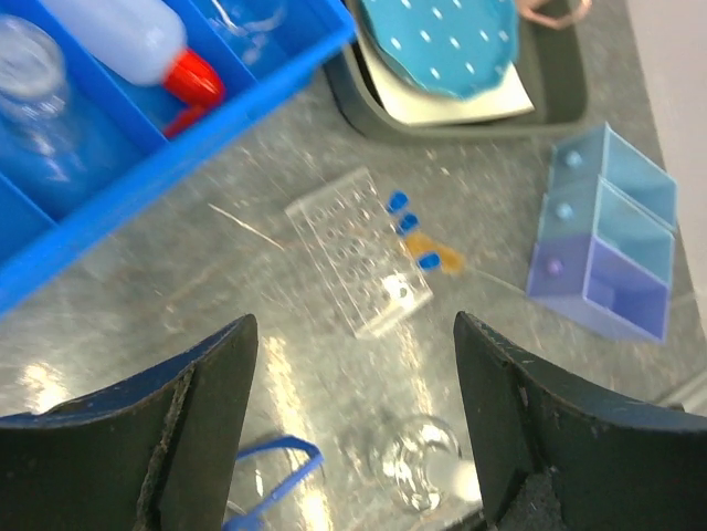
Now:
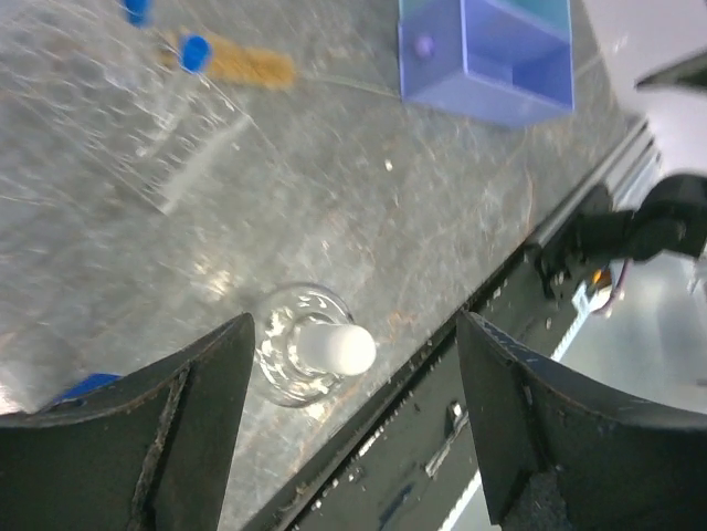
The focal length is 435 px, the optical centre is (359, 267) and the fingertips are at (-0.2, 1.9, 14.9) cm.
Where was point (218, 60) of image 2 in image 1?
[422, 250]
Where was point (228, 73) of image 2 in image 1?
[420, 255]
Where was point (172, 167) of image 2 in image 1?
[373, 310]
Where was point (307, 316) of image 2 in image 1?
[430, 443]
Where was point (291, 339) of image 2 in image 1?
[421, 457]
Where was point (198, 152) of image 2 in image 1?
[392, 304]
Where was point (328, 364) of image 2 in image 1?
[448, 486]
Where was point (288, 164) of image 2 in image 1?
[438, 324]
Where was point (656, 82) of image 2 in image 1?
out of view
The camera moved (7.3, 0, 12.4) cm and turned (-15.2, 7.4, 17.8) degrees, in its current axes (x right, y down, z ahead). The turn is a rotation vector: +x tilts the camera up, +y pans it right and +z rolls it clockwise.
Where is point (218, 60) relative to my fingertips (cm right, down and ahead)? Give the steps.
Same point in image 1: (422, 250)
Lens distortion: small
Without the rotation = (422, 250) rotated by (15.2, -7.4, -17.8) degrees = (341, 122)
Disparity in x = 341 - 218 = 123 px
Pixels from centre = 341 - 359 = -18 px
Depth = (focal length * move right - pixels from centre * move ahead) / disparity = (435 * 7.3 - (-18) * 12.4) / 123 = (3175.5 - (-223.2)) / 123 = 3398.7 / 123 = 27.6 cm
Right of the camera ~ -9.1 cm
Down from the camera ~ -13.3 cm
From the fingertips = (right, down, depth) - fingertips = (-9.1, -13.3, 27.6) - (-0.2, 1.9, 14.9) = (-8.9, -15.2, 12.7) cm
Is that point where the fingertips would close? no
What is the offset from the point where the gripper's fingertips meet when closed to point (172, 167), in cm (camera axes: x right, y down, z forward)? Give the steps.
Same point in image 1: (373, 310)
Lens distortion: small
Without the rotation = (373, 310) rotated by (15.2, -7.4, -17.8) degrees = (312, 198)
Disparity in x = 312 - 172 = 140 px
Pixels from centre = 312 - 359 = -47 px
Depth = (focal length * move right - pixels from centre * move ahead) / disparity = (435 * 7.3 - (-47) * 12.4) / 140 = (3175.5 - (-582.8)) / 140 = 3758.3 / 140 = 26.8 cm
Right of the camera = (x - centre x) * depth / focal length = (172 - 359) * 26.8 / 435 = -11.5 cm
Down from the camera = (y - centre y) * depth / focal length = (167 - 267) * 26.8 / 435 = -6.2 cm
From the fingertips = (right, down, depth) - fingertips = (-11.5, -6.2, 26.8) - (-0.2, 1.9, 14.9) = (-11.3, -8.1, 11.9) cm
Is that point where the fingertips would close? no
